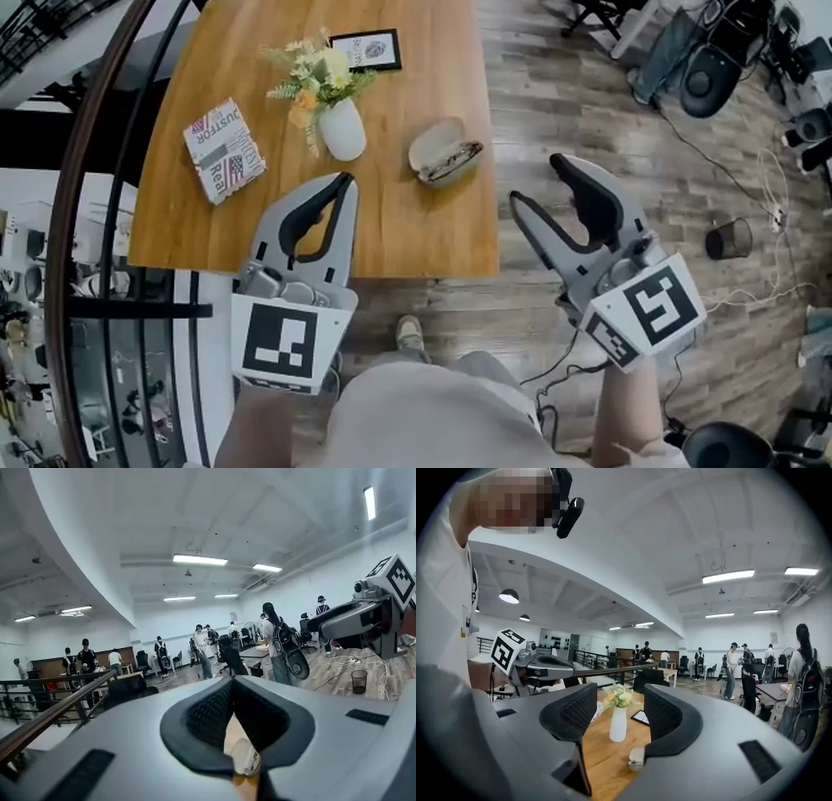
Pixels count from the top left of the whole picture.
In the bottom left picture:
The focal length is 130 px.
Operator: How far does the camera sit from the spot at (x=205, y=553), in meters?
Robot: 3.341 m.
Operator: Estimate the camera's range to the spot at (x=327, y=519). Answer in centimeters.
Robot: 168.6 cm.
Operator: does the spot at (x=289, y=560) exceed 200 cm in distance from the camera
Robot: Yes.
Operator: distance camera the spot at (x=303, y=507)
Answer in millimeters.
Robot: 1559 mm.
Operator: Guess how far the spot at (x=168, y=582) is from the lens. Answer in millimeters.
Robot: 4556 mm.
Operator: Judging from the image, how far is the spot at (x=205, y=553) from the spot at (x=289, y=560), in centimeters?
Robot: 309.3 cm.
